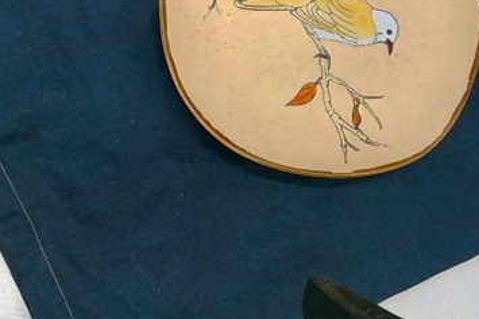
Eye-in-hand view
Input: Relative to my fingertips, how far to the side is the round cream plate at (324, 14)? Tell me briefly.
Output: Something like 3.9 inches to the right.
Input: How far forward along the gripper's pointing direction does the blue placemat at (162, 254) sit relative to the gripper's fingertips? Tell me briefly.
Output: 4.0 inches in the pointing direction.
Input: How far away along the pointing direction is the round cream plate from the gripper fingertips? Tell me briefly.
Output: 8.7 inches in the pointing direction.
